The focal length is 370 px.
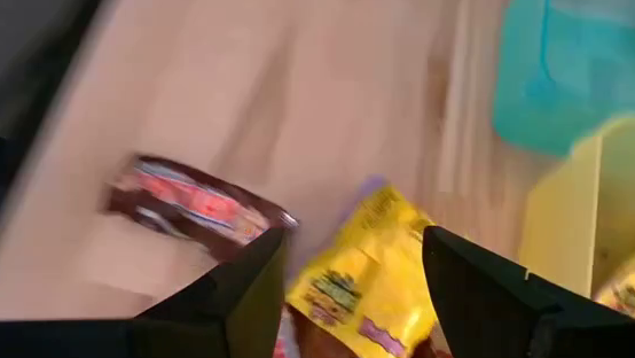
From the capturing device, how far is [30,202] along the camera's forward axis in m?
0.205

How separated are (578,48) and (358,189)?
17.7 centimetres

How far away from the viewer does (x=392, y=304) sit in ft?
0.513

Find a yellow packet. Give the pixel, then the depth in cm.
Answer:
[363, 281], 16.1 cm

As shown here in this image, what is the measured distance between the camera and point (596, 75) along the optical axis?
0.233 meters

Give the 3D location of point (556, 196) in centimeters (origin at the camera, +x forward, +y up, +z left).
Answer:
(17.0, -0.8, -11.2)

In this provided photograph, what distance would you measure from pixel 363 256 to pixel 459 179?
83mm

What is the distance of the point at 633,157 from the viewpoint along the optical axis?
0.557ft

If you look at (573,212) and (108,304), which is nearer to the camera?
(573,212)

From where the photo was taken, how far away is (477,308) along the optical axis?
0.245 feet

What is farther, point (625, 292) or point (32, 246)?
point (32, 246)

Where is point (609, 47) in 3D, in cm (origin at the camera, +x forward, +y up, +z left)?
(23.9, 8.7, -19.3)

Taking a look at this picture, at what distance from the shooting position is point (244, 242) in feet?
0.591

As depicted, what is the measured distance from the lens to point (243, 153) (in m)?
0.215

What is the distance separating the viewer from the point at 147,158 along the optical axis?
0.186 metres

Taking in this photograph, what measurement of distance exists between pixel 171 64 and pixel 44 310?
5.97 inches

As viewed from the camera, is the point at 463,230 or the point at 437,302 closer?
the point at 437,302

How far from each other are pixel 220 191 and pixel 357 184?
7.5 centimetres
